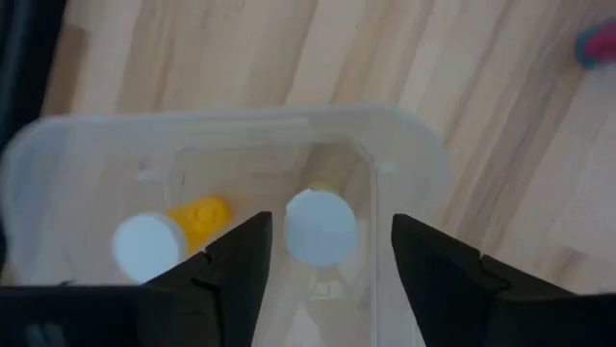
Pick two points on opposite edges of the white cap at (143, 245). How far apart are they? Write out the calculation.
Actual size ~ 2.6 cm
Edge pixels: (115, 260), (179, 228)
Size in the image = sqrt((179 - 115)**2 + (260 - 228)**2) = 72 px
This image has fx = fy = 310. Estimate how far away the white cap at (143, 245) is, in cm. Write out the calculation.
Distance = focal length * actual size / size in the image = 310 * 2.6 / 72 = 11.2 cm
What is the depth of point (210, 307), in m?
0.056
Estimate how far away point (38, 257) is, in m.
0.187
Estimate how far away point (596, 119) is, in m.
0.164
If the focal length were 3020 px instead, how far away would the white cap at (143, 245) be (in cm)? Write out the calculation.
Distance = focal length * actual size / size in the image = 3020 * 2.6 / 72 = 109.1 cm
